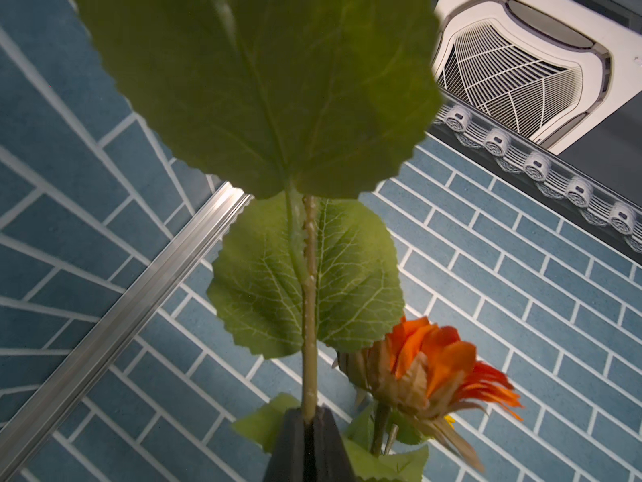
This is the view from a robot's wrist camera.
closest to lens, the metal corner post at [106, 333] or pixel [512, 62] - the metal corner post at [106, 333]
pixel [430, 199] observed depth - 18.0 inches
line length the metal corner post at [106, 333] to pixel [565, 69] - 73.2 inches
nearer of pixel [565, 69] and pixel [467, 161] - pixel [467, 161]
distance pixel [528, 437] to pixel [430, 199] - 13.0 inches
